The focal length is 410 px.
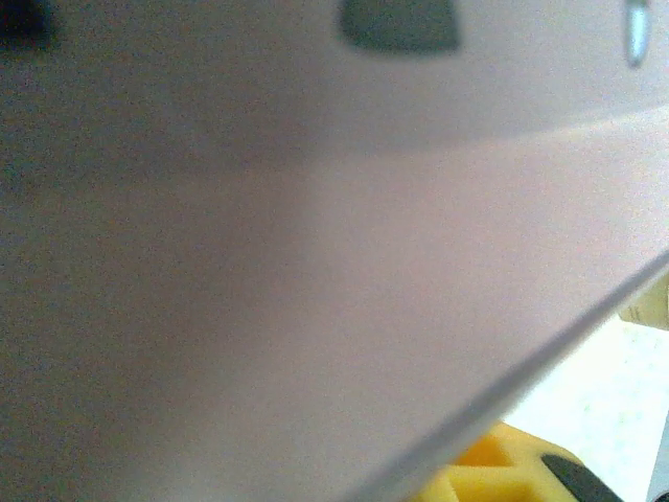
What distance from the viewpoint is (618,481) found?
0.352 metres

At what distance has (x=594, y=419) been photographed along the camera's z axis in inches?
11.44

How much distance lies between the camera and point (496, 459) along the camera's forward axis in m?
0.062

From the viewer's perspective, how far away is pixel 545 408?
236 mm

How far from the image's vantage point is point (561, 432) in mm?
257

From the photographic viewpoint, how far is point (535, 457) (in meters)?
0.063

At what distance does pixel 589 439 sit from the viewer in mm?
291

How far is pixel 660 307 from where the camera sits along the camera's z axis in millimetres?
261
